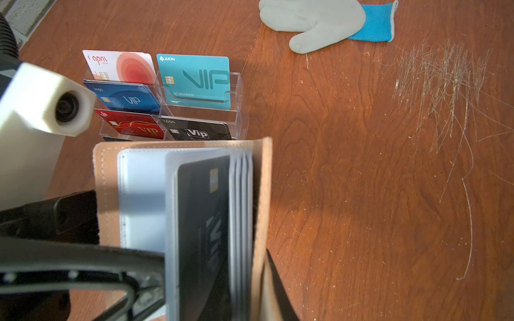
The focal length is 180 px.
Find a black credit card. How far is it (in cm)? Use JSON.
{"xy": [184, 128], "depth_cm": 23.4}
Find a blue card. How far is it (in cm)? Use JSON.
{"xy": [124, 96], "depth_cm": 23.4}
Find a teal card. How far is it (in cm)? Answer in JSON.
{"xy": [195, 76], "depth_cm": 21.0}
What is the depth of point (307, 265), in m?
0.229
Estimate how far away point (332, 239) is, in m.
0.234
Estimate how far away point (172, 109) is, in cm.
24.0
